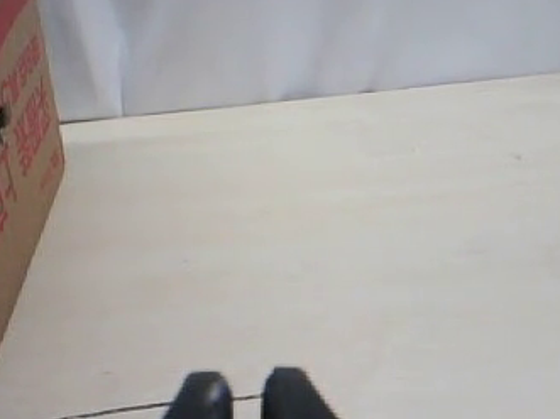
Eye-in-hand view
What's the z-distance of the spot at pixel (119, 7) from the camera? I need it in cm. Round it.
64 cm
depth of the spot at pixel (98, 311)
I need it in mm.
460 mm
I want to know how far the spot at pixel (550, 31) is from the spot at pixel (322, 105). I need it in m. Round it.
0.19 m
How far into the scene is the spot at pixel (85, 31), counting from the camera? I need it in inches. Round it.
25 in
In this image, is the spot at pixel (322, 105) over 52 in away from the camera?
No
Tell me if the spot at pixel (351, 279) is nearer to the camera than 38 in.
Yes
